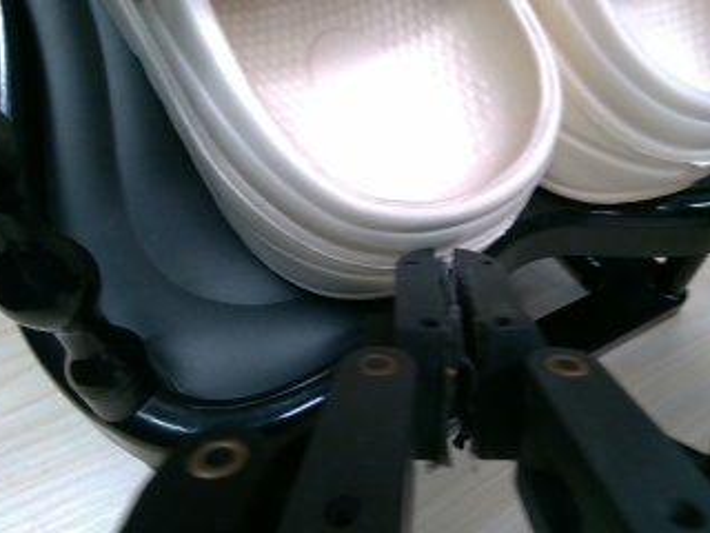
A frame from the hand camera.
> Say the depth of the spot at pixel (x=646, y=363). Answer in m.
0.238 metres.
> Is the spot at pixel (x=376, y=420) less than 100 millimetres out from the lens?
Yes.
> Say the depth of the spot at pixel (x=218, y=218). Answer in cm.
14.6 centimetres.
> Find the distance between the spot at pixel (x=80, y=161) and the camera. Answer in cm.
15.0 centimetres.
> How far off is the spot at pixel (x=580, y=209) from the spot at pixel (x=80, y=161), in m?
0.156 metres.
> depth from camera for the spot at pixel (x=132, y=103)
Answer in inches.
6.2 inches.
